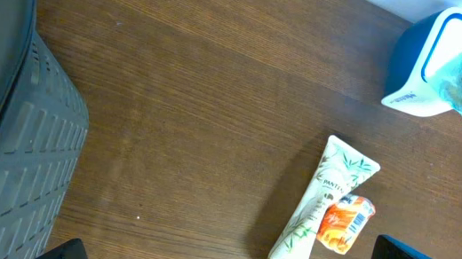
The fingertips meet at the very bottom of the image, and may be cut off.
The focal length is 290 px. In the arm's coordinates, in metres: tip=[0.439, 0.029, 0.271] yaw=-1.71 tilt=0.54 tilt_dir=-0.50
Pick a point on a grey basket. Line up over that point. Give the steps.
Grey basket: pixel (12, 196)
Where the gripper would land: (185, 187)
Gap right in the picture ≈ -0.108 m
Gap up in the picture ≈ 0.010 m, after correcting for the viewing angle (in raw pixels, the point is below the landing spot)
Picture right, in the arm's axes = (cos(yaw), sin(yaw)) = (cos(-1.71), sin(-1.71)) = (-0.139, -0.990)
Picture up, in the arm's axes = (-sin(yaw), cos(yaw)) = (0.990, -0.139)
Move = gap right × picture right + gap up × picture up = -0.108 × (-0.139, -0.990) + 0.010 × (0.990, -0.139) = (0.025, 0.106) m
Goal = tip + move = (0.439, 0.029) + (0.025, 0.106) = (0.464, 0.135) m
Length of the move = √(0.025² + 0.106²) = 0.109 m
Lined up before moving (within 0.02 m)? 0.109 ≥ 0.02, so no
